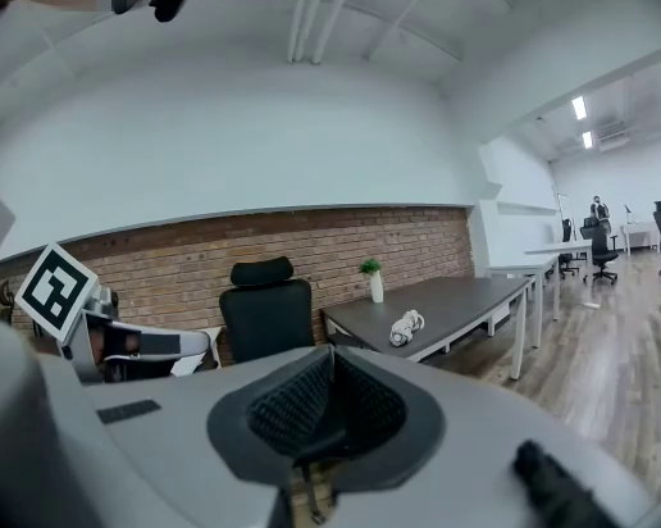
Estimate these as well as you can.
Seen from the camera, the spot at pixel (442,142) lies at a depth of 168 cm.
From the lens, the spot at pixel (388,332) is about 75 cm away.
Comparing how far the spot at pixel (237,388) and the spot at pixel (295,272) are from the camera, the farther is the spot at pixel (295,272).
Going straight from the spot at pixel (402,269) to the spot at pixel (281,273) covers 101 cm.
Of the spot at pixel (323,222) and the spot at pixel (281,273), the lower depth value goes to the spot at pixel (281,273).
